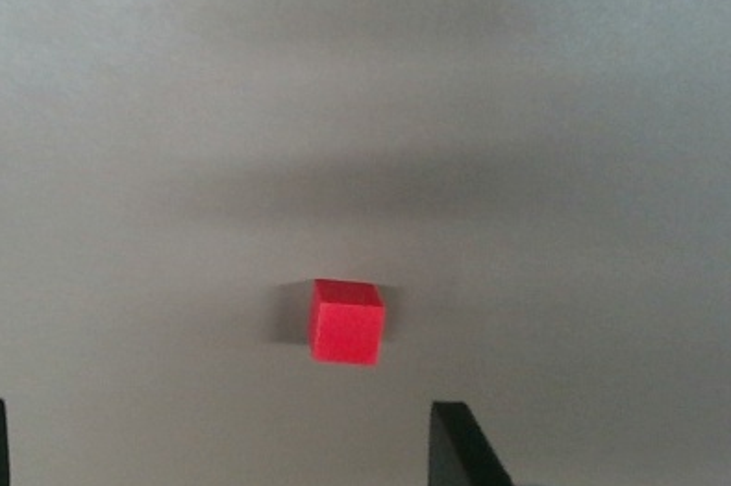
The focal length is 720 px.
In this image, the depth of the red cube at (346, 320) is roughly 38.2 centimetres.
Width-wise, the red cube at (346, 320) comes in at 3.7 centimetres.
